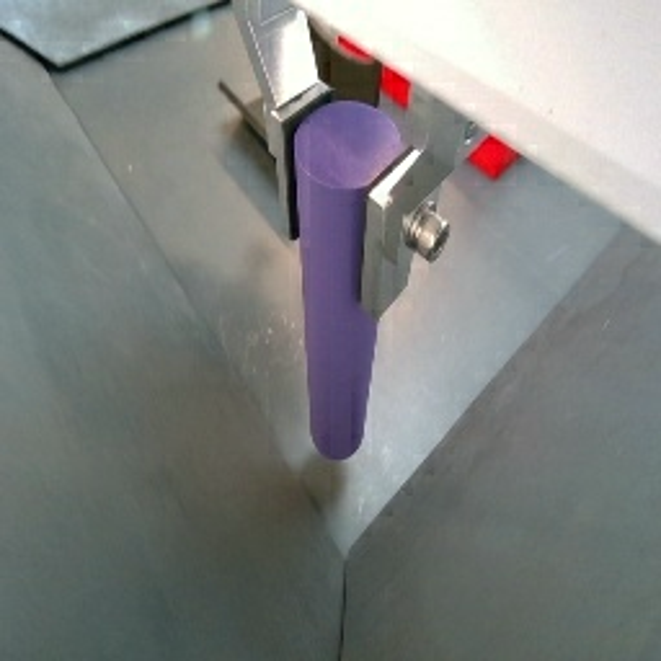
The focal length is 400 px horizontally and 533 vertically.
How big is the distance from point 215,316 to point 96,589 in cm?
19.4

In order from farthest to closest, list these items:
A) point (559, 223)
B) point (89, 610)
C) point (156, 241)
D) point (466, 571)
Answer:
point (559, 223) > point (156, 241) > point (466, 571) > point (89, 610)

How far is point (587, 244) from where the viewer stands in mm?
365

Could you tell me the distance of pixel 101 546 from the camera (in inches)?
6.00

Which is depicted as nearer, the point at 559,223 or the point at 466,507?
the point at 466,507

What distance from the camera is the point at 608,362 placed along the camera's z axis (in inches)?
9.45

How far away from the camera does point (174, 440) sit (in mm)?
210

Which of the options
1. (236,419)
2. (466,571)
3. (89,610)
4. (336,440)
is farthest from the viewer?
(236,419)

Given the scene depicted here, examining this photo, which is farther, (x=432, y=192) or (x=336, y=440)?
(x=336, y=440)

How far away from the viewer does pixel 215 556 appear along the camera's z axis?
7.11 inches

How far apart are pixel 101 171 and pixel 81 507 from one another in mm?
282

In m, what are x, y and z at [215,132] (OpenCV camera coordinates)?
(-0.112, -0.155, 0.419)

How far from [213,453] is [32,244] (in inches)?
5.76

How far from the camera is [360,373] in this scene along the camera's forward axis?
0.177 m

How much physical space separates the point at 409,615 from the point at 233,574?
8.2 centimetres

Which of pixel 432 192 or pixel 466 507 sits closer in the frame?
pixel 432 192

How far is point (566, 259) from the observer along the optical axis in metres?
0.357

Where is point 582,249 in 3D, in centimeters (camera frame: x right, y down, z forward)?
(23.5, -5.5, 36.3)

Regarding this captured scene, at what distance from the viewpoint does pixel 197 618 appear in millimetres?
157

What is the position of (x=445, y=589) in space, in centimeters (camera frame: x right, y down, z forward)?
(5.6, 9.0, 18.5)

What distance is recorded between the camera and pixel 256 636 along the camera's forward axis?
16.8cm

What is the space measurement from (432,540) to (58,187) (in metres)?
0.317

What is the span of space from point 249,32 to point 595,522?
7.66 inches
